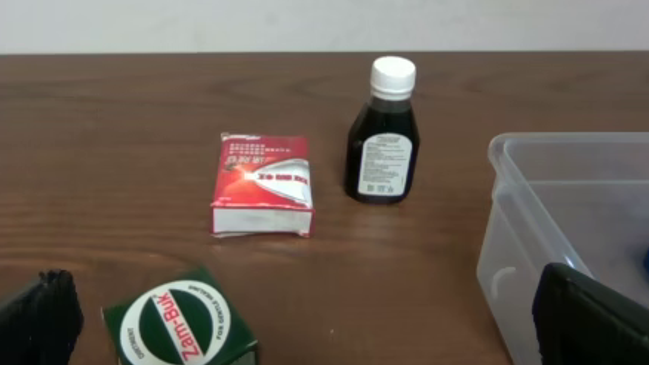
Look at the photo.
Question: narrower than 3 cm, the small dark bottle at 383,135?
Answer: no

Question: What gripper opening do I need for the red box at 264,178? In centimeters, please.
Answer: 6.6 cm

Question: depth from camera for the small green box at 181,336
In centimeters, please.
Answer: 24.1 cm

